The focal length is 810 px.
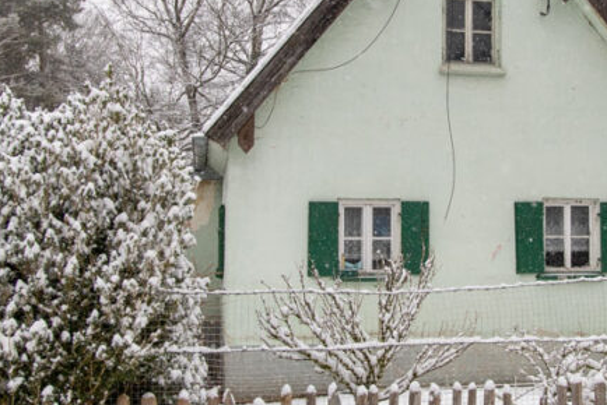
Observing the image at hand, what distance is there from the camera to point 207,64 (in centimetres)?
2444

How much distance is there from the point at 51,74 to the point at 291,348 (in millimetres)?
23962

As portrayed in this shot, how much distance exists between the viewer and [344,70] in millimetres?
10510

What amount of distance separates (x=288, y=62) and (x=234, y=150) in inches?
51.6

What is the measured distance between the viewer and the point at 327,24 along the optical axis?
1014 cm

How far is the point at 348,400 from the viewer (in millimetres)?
7937

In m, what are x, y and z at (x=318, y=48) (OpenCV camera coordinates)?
(0.21, -2.00, 10.48)

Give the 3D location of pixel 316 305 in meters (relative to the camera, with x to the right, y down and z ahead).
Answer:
(0.17, 1.16, 9.34)

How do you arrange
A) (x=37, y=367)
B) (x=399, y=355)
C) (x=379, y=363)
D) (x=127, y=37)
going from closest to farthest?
1. (x=37, y=367)
2. (x=379, y=363)
3. (x=399, y=355)
4. (x=127, y=37)

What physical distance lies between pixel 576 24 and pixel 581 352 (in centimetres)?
493

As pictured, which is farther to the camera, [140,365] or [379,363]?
[379,363]

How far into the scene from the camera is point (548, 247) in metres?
10.8

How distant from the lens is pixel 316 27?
33.0 ft

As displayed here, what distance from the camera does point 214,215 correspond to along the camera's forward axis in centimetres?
1502

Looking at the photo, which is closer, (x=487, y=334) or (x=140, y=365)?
(x=140, y=365)

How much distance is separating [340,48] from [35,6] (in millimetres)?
20553

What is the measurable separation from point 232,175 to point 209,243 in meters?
5.48

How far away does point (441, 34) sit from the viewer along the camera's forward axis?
1065 centimetres

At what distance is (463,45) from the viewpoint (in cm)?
1083

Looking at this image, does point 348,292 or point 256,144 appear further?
point 256,144

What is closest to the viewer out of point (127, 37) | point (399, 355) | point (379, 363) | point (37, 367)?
point (37, 367)

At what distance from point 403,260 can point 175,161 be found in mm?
5741

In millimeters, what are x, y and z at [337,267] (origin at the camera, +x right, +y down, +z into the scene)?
(456, 816, 10317)
